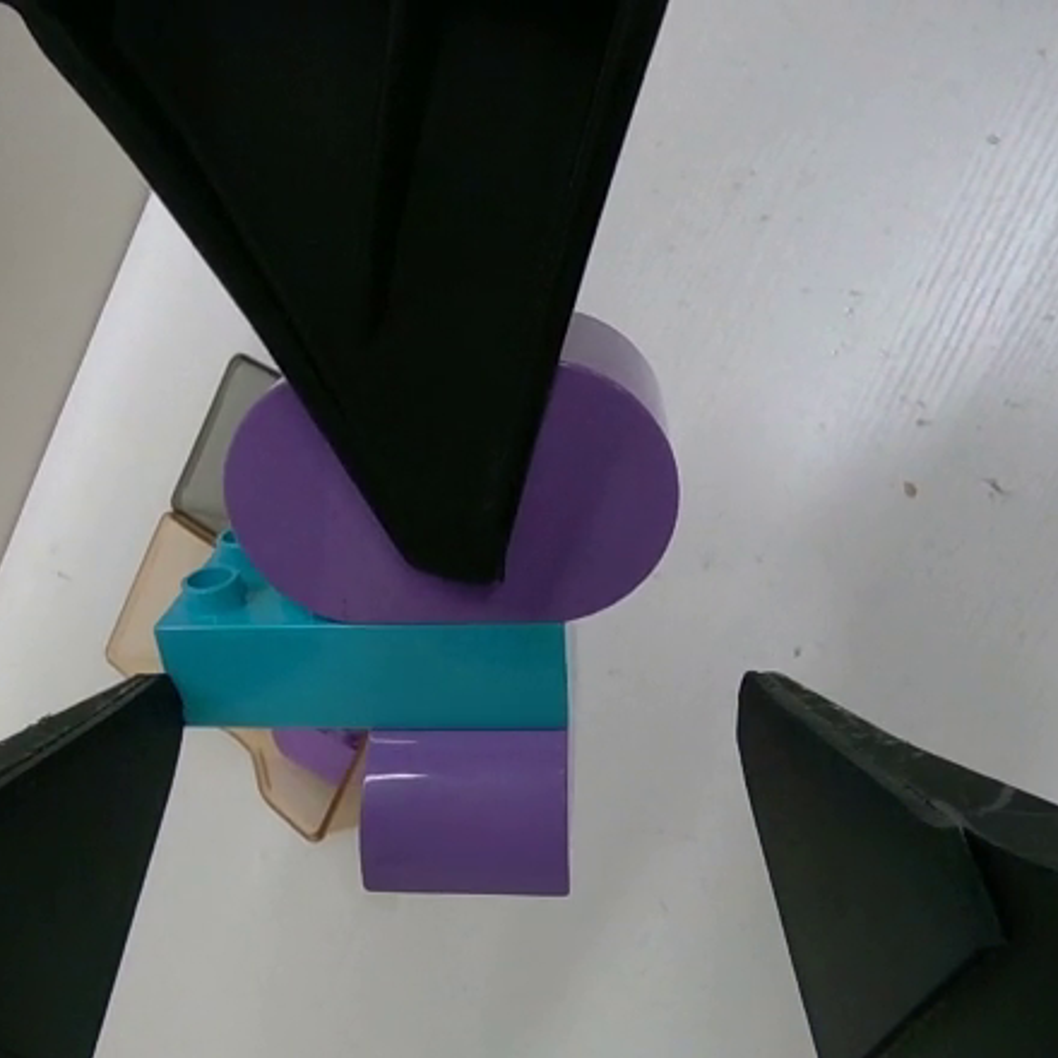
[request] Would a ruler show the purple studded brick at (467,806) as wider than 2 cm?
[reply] yes
